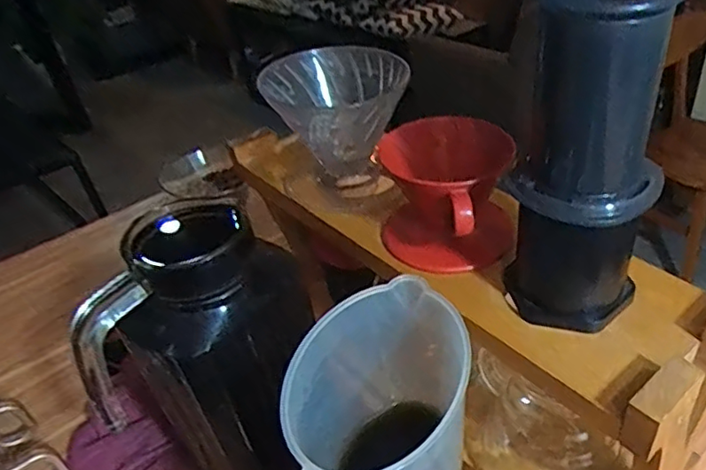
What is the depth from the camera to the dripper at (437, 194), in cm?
42.0
